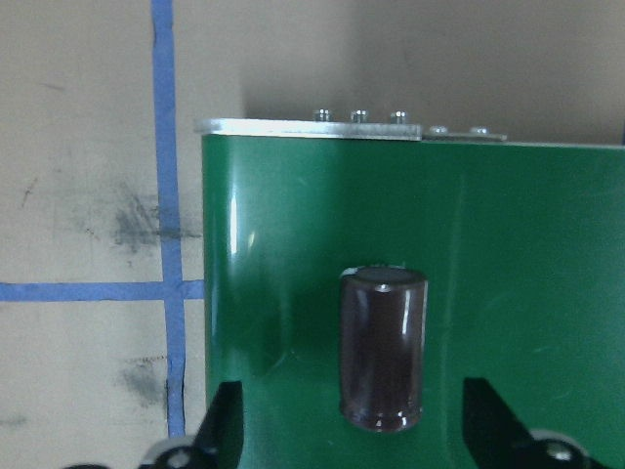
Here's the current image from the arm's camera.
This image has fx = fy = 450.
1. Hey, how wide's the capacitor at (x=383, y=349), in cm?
3.2 cm.
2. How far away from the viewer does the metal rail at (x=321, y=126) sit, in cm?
16.3 cm.
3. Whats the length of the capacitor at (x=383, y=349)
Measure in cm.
6.2 cm.
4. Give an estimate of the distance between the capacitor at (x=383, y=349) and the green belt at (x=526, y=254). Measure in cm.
6.9 cm.
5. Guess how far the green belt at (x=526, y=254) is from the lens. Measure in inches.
7.0 in.
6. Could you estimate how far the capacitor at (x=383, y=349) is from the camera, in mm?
165 mm.
